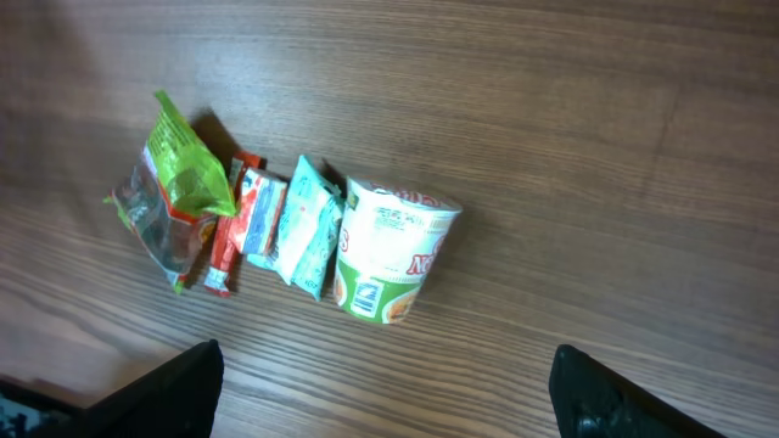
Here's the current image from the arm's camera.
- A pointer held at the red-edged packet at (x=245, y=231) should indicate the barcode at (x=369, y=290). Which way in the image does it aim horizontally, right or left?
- right
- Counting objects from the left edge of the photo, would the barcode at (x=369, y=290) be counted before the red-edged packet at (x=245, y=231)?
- no
